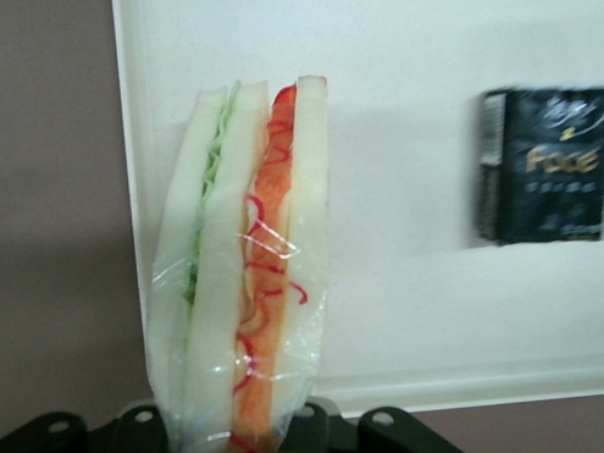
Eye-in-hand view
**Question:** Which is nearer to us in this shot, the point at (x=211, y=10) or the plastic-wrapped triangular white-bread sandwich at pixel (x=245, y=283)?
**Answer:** plastic-wrapped triangular white-bread sandwich at pixel (x=245, y=283)

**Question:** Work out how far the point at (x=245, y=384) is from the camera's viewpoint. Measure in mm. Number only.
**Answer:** 117

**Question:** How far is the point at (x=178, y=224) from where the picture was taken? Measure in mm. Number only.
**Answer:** 140

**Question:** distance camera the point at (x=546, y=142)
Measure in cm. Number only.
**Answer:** 21.3

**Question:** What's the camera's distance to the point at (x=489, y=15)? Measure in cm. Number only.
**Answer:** 22.6

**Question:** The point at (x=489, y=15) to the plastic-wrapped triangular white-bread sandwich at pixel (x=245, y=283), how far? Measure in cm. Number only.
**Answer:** 18.6

